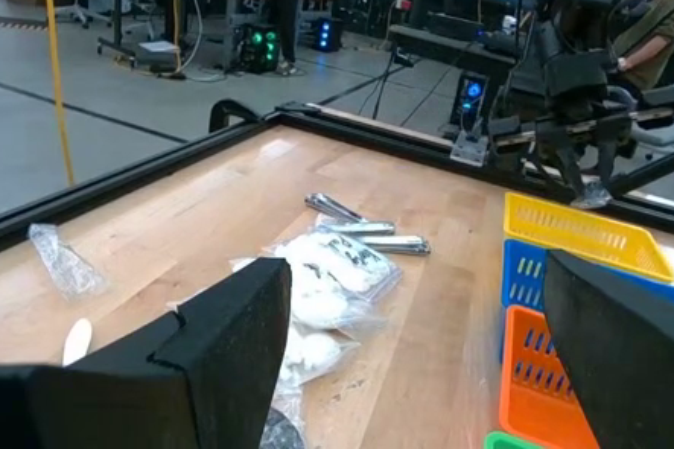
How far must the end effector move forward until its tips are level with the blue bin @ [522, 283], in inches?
The along-axis distance from the fingertips to the blue bin @ [522, 283] works out to 10.9 inches.
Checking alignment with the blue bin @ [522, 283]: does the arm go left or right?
Horizontally, the blue bin @ [522, 283] is offset from the gripper to the right.
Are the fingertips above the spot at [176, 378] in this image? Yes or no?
Yes.
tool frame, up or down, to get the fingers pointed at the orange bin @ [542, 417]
To aim directly at the orange bin @ [542, 417], the end effector must shift, in its own frame, down.
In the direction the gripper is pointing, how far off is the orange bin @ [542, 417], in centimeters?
Counting only the direction the gripper points, the orange bin @ [542, 417] is ahead of the jaw tips by 15.8 centimeters.
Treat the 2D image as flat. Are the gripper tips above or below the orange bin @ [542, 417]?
In the 2D image, the gripper tips are above the orange bin @ [542, 417].
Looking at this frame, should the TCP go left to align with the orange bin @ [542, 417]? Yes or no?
no
